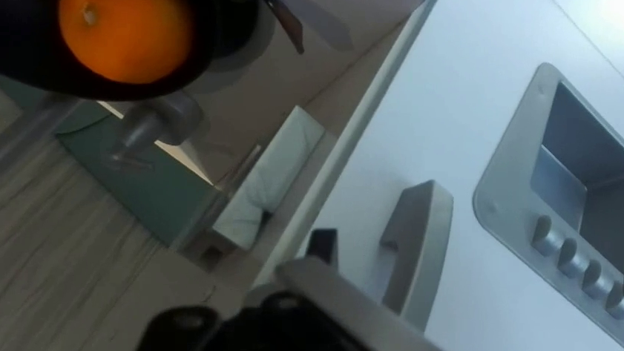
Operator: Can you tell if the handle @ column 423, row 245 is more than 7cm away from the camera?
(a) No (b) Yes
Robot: b
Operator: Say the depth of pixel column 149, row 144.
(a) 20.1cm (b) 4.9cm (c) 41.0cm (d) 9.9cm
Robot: c
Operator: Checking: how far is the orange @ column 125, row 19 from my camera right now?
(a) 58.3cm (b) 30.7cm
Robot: b
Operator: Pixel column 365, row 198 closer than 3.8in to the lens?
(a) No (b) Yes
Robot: a
